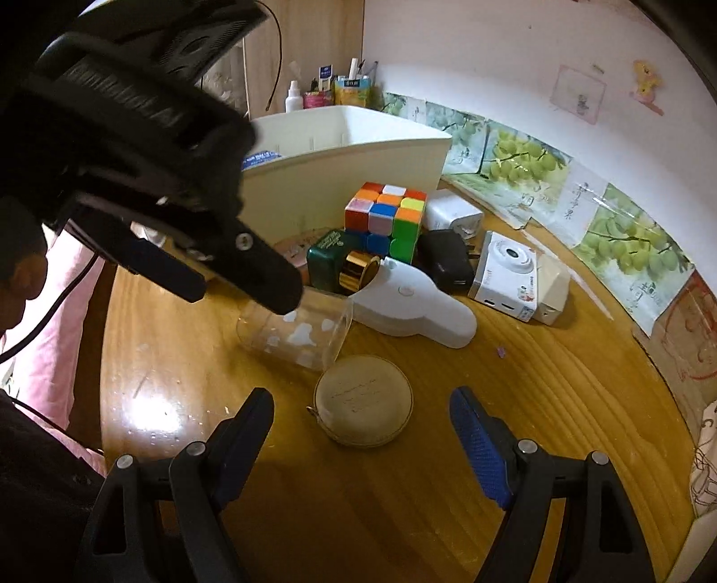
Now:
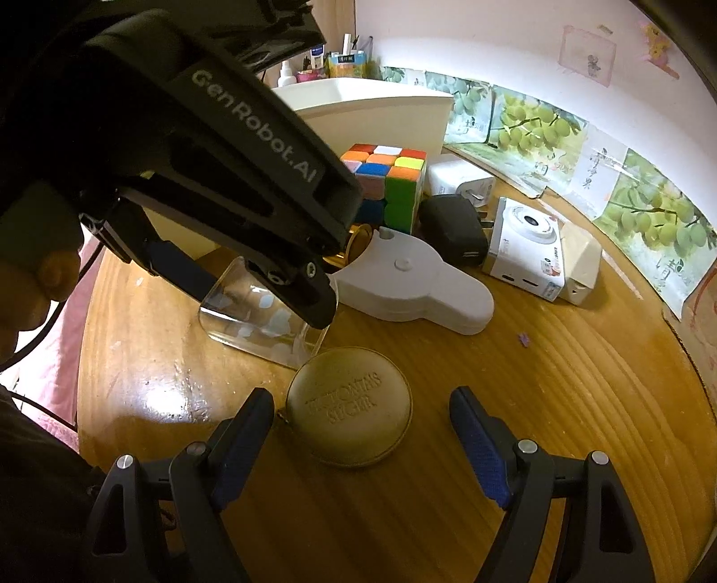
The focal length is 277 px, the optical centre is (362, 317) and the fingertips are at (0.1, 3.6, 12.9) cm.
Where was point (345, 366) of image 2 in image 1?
[360, 369]
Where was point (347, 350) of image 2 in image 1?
[361, 358]
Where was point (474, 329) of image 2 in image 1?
[460, 344]
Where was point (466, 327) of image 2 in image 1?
[454, 342]
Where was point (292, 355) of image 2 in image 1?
[319, 360]
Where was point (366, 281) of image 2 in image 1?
[375, 303]
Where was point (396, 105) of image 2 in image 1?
[402, 147]
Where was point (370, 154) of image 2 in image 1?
[379, 193]
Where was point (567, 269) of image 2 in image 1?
[540, 295]
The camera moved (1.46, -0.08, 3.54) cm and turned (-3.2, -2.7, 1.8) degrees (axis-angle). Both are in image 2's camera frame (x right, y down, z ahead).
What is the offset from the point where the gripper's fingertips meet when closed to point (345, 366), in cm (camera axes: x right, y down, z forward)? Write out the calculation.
In image 1: (360, 369)
Lens distortion: small
Without the rotation = (360, 369) rotated by (3.2, 2.7, -1.8) degrees = (374, 353)
Shift in x = 374 - 345 = 29 px
Pixels from centre = 374 - 362 = 12 px
Depth = (focal length * move right - pixels from centre * move ahead) / shift = (277 * 1.46 - 12 * 3.54) / 29 = (404.42 - 42.48) / 29 = 361.94 / 29 = 12.5 cm
Right of the camera = (x - centre x) * depth / focal length = (345 - 362) * 12.5 / 277 = -0.8 cm
Down from the camera = (y - centre y) * depth / focal length = (366 - 317) * 12.5 / 277 = 2.2 cm
Offset = (right, down, depth) - fingertips = (-0.8, 2.2, 12.5) - (0.1, 3.6, 12.9) = (-0.9, -1.4, -0.4) cm
Between the fingers? maybe
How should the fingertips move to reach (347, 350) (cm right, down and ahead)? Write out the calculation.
In image 1: (361, 358)
Lens distortion: small
Without the rotation = (361, 358) rotated by (3.2, 2.7, -1.8) degrees = (375, 342)
Shift in x = 375 - 347 = 28 px
Pixels from centre = 375 - 362 = 13 px
Depth = (focal length * move right - pixels from centre * move ahead) / shift = (277 * 1.46 - 13 * 3.54) / 28 = (404.42 - 46.02) / 28 = 358.4 / 28 = 12.8 cm
Right of the camera = (x - centre x) * depth / focal length = (347 - 362) * 12.8 / 277 = -0.7 cm
Down from the camera = (y - centre y) * depth / focal length = (350 - 317) * 12.8 / 277 = 1.5 cm
Offset = (right, down, depth) - fingertips = (-0.7, 1.5, 12.8) - (0.1, 3.6, 12.9) = (-0.8, -2.1, -0.1) cm
Between the fingers? no
